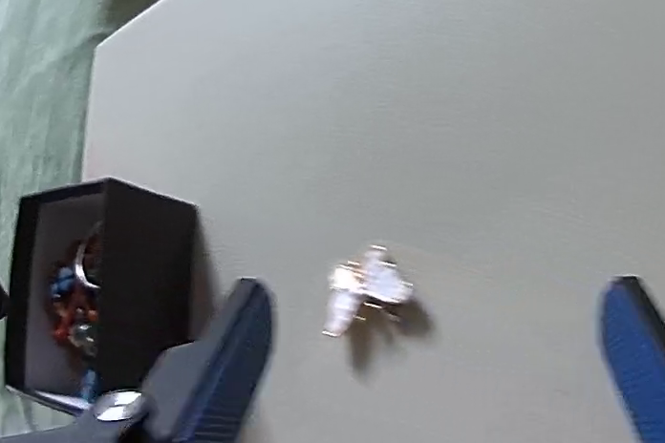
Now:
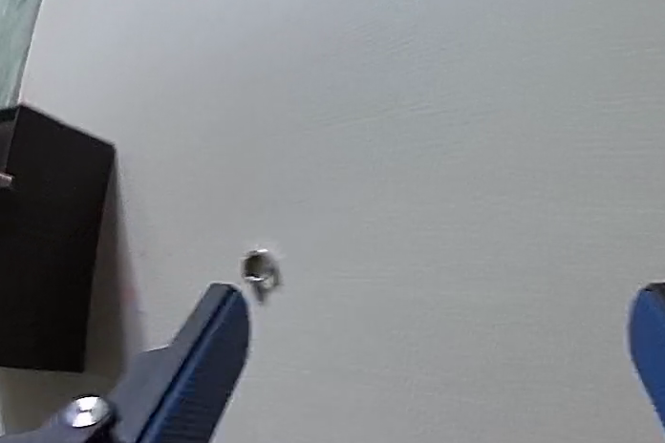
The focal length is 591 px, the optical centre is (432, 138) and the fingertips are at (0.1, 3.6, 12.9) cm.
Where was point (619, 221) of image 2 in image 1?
[653, 235]
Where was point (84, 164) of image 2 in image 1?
[170, 227]
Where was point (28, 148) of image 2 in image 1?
[119, 218]
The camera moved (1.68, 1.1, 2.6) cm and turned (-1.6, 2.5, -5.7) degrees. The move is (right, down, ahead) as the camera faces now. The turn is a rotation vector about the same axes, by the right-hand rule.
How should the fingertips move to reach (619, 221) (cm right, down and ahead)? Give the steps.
Match in image 1: (653, 235)
Lens distortion: too large to triangulate
Depth by eye ≈ 15.9 cm
Right of the camera ≈ 5.2 cm
Down from the camera ≈ 2.4 cm
Offset = (right, down, depth) - fingertips = (5.2, 2.4, 15.9) - (0.1, 3.6, 12.9) = (5.1, -1.2, 3.0) cm
If I closed now, would that point be between the fingertips? no
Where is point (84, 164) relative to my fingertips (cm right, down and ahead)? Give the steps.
Match in image 1: (170, 227)
Lens distortion: too large to triangulate
Depth by eye ≈ 24.1 cm
Right of the camera ≈ -16.3 cm
Down from the camera ≈ 1.2 cm
Offset = (right, down, depth) - fingertips = (-16.3, 1.2, 24.1) - (0.1, 3.6, 12.9) = (-16.4, -2.4, 11.2) cm
If I closed now, would that point be between the fingertips? no
